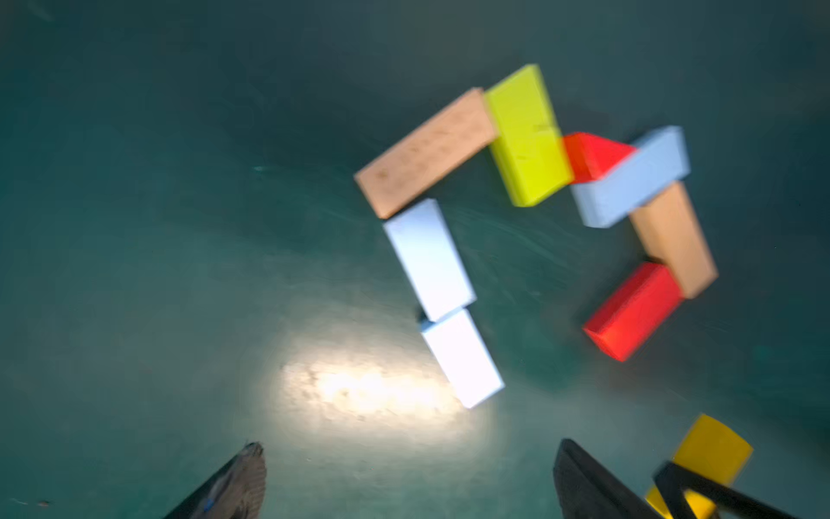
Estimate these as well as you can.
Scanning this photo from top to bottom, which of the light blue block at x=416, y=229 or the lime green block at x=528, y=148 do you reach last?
The light blue block.
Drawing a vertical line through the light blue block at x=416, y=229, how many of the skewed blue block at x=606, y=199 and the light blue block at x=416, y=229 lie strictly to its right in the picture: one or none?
One.
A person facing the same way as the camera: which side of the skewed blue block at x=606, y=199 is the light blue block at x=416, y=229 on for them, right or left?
Left.
